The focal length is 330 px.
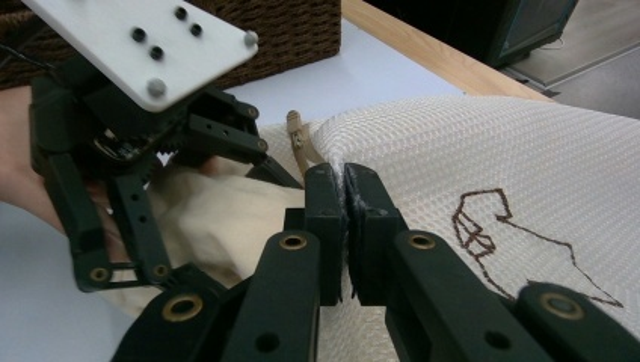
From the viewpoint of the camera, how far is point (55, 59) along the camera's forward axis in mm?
290

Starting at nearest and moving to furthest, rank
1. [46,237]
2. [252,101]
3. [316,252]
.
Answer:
[316,252] < [46,237] < [252,101]

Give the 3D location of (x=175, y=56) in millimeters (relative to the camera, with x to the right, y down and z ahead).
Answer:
(-53, -46, 120)

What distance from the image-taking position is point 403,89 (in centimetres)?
36.9

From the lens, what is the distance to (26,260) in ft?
0.806

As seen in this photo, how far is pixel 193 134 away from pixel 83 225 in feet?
0.217

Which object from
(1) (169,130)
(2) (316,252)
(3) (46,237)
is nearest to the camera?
(2) (316,252)

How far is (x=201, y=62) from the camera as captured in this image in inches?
4.96

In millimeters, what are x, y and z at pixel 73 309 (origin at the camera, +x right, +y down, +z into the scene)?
(-164, 86, 217)

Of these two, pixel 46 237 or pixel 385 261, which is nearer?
pixel 385 261

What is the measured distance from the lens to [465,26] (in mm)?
1427

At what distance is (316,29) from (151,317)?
0.390 meters

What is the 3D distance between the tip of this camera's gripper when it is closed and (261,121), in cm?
25.0

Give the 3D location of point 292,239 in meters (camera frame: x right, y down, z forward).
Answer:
(-0.006, 0.013, 0.074)

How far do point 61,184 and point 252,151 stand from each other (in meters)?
0.091

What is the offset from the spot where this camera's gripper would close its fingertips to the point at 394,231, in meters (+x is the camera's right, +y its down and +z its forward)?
(0.009, 0.006, -0.033)

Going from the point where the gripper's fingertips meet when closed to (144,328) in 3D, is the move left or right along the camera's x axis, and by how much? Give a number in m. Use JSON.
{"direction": "left", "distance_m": 0.037}

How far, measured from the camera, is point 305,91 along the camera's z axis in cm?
37.6

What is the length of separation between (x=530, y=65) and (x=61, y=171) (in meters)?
1.966

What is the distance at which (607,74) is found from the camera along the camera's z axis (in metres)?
1.532

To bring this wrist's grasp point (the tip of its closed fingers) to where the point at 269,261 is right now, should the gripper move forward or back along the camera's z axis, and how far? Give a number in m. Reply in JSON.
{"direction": "back", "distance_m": 0.047}

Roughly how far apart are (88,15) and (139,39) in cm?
1.5

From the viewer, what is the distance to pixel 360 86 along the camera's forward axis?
37.6 centimetres

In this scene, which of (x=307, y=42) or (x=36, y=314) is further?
(x=307, y=42)

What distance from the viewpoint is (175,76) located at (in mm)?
119

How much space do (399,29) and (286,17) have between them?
9.00 inches

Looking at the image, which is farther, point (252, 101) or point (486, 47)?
point (486, 47)
